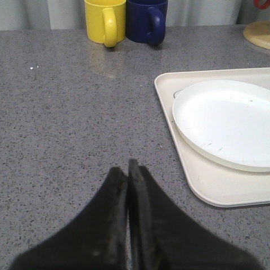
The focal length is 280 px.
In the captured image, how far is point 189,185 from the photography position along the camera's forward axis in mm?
312

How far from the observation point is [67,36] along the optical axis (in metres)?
0.61

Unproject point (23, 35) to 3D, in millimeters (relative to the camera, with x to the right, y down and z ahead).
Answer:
(-251, -225, 609)

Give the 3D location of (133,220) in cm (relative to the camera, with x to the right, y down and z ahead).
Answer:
(-0.1, 3.1, 10.2)

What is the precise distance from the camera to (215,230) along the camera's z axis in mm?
284

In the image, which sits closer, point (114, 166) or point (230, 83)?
point (114, 166)

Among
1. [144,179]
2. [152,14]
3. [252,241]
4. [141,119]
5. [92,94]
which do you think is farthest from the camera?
[152,14]

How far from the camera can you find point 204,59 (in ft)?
1.81

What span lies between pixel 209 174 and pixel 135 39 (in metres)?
0.38

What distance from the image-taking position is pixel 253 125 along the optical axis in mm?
398

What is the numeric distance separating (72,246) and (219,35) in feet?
2.19

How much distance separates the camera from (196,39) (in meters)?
0.62

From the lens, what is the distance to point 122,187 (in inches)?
4.01

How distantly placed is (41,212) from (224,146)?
23.6 centimetres

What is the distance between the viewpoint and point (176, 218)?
0.08 meters

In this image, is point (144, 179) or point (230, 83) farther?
point (230, 83)

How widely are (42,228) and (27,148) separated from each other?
0.388ft
